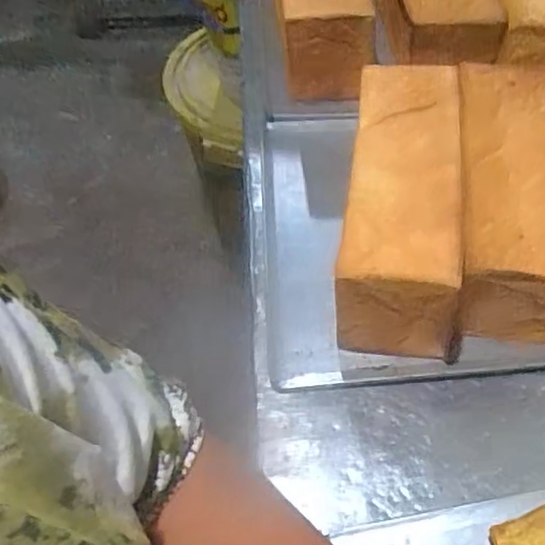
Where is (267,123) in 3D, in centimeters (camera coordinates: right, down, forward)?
(0.1, -16.6, 74.9)

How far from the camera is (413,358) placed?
0.519 metres

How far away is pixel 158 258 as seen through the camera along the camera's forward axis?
2105 mm

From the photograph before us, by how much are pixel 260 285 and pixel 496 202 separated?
0.223m

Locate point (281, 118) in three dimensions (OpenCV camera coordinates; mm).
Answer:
(17, -172, 747)

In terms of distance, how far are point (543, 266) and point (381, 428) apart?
180mm

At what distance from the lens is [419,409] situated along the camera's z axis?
0.498m

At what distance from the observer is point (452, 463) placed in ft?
1.536

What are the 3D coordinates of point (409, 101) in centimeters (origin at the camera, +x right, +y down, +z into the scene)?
(13.0, -15.6, 58.7)

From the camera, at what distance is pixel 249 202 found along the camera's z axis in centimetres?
66.0

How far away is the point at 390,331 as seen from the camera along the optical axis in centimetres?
50.6

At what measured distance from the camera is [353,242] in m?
0.493

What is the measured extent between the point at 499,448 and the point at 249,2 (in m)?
0.770

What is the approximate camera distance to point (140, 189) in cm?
215.2

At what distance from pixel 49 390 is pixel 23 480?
0.158 ft

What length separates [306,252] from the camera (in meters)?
0.608
